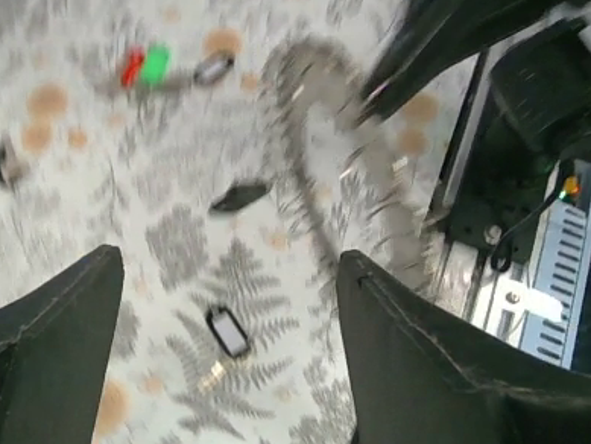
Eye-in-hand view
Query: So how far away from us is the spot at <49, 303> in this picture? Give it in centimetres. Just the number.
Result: 10.1
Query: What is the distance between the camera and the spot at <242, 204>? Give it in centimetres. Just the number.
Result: 51.8
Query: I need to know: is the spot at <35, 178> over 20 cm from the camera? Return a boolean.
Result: true
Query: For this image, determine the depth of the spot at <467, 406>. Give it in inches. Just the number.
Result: 2.8
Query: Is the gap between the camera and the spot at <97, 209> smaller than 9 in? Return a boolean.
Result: false
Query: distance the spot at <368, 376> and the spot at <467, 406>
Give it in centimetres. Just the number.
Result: 5.0
